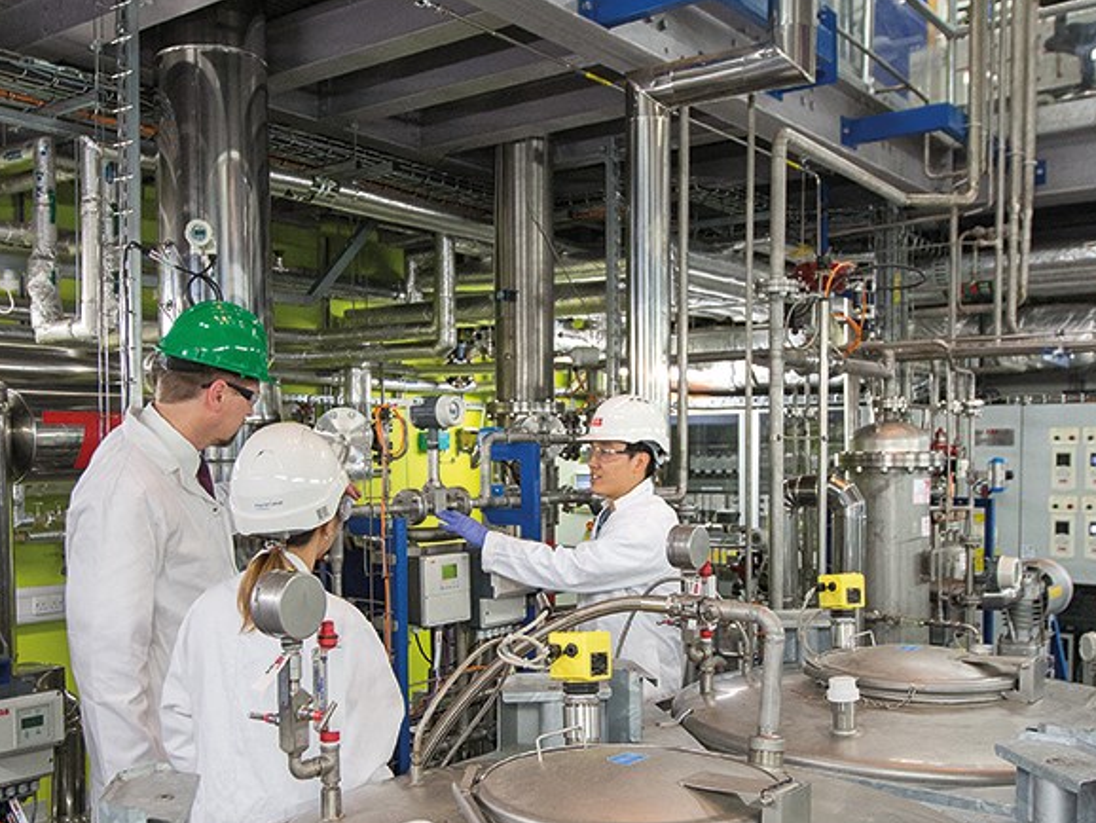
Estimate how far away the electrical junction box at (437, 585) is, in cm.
387.3
